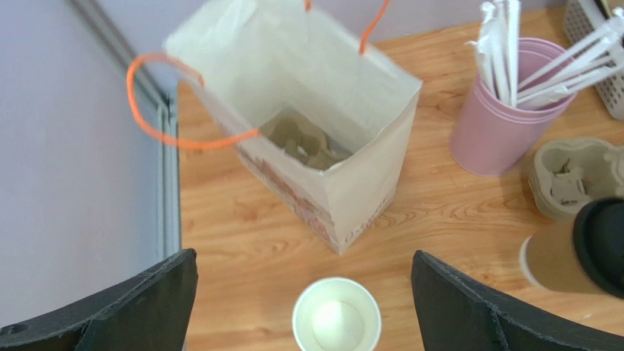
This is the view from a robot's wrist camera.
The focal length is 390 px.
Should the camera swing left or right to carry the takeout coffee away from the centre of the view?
left
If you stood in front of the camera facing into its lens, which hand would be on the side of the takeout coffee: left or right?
left
